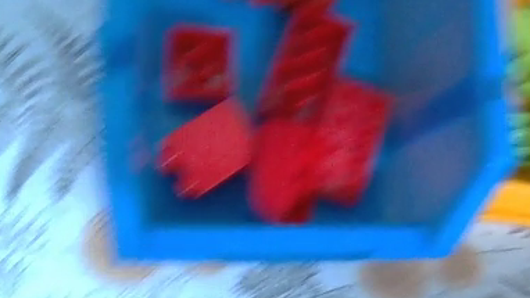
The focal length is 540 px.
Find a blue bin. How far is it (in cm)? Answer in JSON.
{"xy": [443, 45], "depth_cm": 24.4}
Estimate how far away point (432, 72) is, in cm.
25.4
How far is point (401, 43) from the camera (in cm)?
28.9
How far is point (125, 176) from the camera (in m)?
0.183
